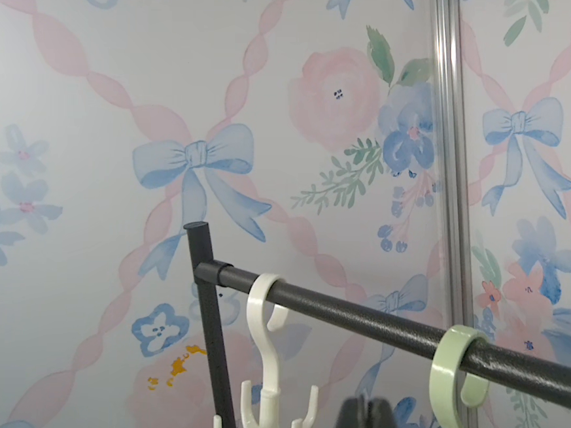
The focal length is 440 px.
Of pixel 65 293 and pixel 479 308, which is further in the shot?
pixel 479 308

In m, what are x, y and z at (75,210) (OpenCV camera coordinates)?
(-0.227, -0.007, 0.556)

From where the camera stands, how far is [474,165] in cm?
67.0

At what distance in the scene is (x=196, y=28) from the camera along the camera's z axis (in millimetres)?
555

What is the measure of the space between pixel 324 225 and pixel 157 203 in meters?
0.22

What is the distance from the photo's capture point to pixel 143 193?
571 mm

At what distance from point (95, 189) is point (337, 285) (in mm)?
341

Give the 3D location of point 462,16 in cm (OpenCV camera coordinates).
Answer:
(28.0, -29.3, 63.6)

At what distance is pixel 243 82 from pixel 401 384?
527 millimetres

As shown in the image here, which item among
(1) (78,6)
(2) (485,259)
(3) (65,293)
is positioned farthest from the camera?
(2) (485,259)

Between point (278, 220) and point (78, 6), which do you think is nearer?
point (78, 6)

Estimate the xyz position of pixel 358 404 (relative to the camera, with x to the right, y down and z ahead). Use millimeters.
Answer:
(15, 36, 92)

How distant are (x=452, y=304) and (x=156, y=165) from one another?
51.6 cm

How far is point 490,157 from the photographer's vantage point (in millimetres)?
632

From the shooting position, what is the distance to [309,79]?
61.2cm

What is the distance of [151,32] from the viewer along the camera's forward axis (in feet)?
1.78

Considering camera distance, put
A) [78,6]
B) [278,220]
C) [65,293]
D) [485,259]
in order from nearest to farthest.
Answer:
[78,6], [65,293], [278,220], [485,259]

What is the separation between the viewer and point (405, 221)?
0.70 m

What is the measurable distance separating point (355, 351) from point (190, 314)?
0.26 metres

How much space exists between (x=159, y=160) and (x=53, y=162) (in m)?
0.10

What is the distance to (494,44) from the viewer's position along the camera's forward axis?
586 mm

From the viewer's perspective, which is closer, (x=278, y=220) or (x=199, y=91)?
(x=199, y=91)

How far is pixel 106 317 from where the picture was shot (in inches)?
23.14
